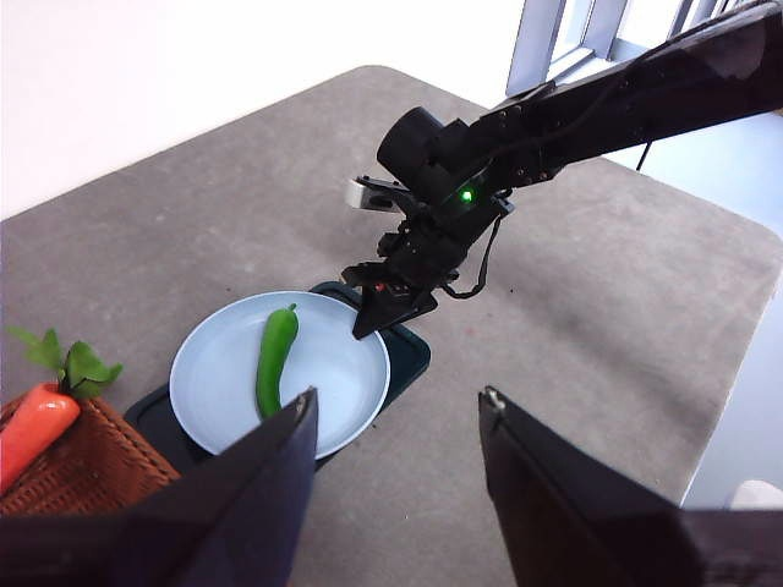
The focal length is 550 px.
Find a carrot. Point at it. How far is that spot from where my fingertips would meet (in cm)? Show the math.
Where the fingertips would meet: at (400, 406), depth: about 13.3 cm
Carrot: at (44, 415), depth: about 40.9 cm
Ahead = object depth - fingertip depth = 40.9 - 13.3 = 27.6 cm
Right of the fingertips: about -26.1 cm
Down from the fingertips: about 6.2 cm
Straight-line distance = sqrt(ahead^2 + right^2 + down^2) = sqrt(27.6^2 + (-26.1)^2 + 6.2^2) = 38.5 cm
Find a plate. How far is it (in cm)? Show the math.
Location: (215, 361)
Edge pixels: (172, 368), (388, 378)
Size in pixels = sqrt((388 - 172)^2 + (378 - 368)^2) = 216 px
Physical size: about 20.0 cm
Distance = focal length * physical size / size in pixels = 550 * 20.0 / 216 = 50.9 cm
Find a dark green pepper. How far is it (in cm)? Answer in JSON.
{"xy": [282, 329], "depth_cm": 55.4}
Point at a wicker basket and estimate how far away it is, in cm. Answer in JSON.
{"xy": [99, 467], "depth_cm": 44.7}
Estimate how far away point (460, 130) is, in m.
0.424
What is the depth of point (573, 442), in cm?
52.0
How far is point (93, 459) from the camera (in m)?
0.449
